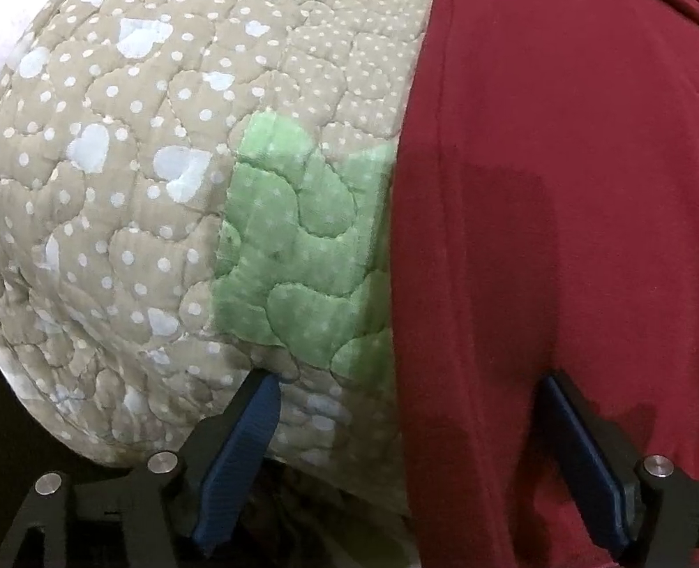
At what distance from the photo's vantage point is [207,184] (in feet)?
0.33

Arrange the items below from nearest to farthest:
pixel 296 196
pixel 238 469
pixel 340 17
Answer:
1. pixel 238 469
2. pixel 296 196
3. pixel 340 17

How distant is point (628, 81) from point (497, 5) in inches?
2.37

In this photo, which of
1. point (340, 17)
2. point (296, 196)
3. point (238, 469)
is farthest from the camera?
point (340, 17)

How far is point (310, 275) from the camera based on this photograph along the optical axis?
102mm

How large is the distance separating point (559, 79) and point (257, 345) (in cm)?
12.9

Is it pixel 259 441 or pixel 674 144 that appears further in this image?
pixel 674 144

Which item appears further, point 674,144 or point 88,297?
point 674,144

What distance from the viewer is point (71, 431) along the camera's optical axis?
0.423 ft

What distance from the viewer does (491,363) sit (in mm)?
99

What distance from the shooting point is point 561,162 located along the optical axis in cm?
11.5

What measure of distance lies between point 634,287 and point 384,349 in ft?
0.26

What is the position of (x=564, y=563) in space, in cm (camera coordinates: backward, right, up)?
(-8.9, 5.6, -7.8)

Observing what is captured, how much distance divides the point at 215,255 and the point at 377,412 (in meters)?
0.06

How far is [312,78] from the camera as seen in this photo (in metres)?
0.11

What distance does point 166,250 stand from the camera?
3.84 inches

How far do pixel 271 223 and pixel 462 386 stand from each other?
0.06m

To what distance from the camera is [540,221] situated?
0.356ft

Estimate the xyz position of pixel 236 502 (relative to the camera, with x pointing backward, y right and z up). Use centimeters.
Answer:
(-8.1, -2.5, -4.6)

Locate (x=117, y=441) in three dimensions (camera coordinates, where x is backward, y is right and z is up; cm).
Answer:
(-13.2, -8.6, -5.6)

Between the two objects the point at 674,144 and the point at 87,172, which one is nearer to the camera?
the point at 87,172

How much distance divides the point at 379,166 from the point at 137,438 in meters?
0.12

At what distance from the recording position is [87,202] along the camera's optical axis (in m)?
0.09
